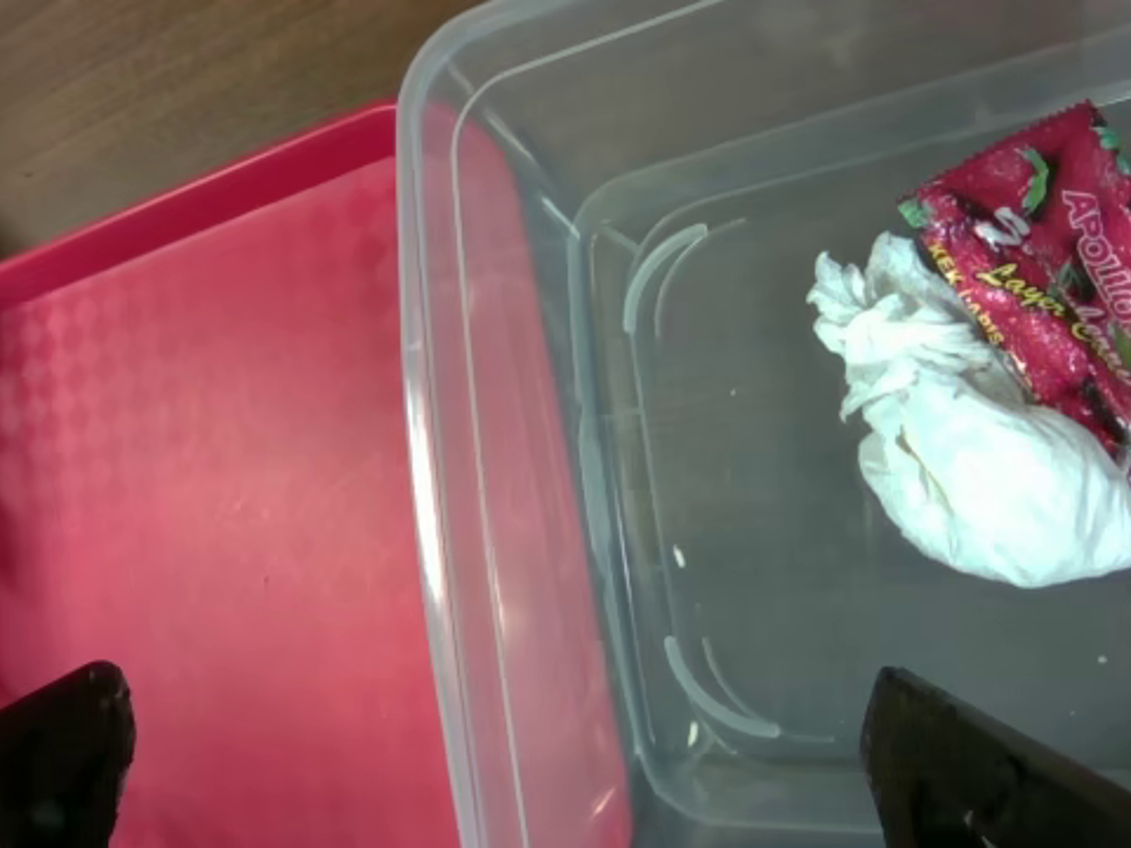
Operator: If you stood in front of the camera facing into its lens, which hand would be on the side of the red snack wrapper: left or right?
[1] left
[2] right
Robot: 1
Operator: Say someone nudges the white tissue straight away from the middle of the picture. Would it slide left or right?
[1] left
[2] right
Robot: 2
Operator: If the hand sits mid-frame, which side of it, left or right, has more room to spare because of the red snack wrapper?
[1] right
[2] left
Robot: 2
